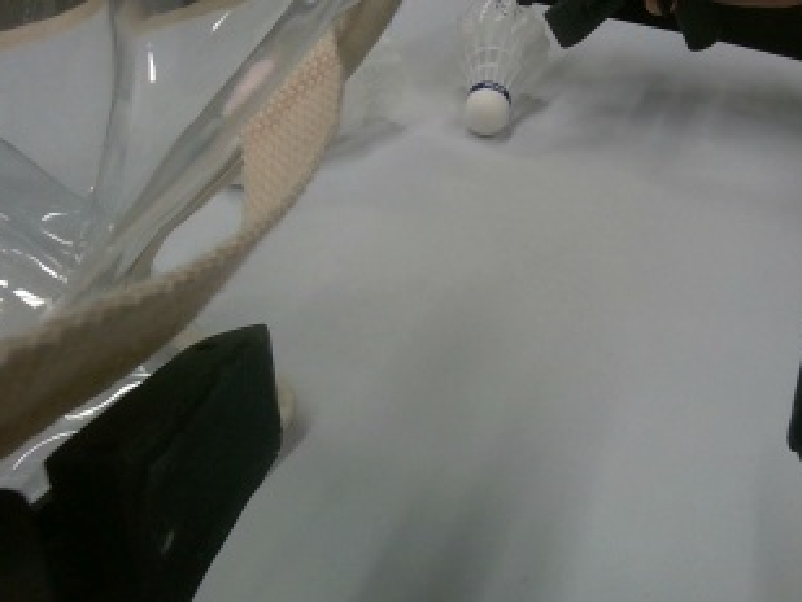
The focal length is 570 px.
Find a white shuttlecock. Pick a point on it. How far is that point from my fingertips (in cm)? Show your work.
Where the fingertips would meet: pixel (523, 349), depth: about 11.4 cm
White shuttlecock: pixel (504, 32), depth: about 33.1 cm
Forward = object depth - fingertip depth = 33.1 - 11.4 = 21.7 cm
Right of the fingertips: about 0.8 cm
Down from the fingertips: about -17.3 cm
Straight-line distance = sqrt(forward^2 + right^2 + down^2) = sqrt(21.7^2 + 0.8^2 + (-17.3)^2) = 27.8 cm
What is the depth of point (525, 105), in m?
0.361
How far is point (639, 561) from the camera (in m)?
0.151
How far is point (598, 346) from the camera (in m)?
0.209
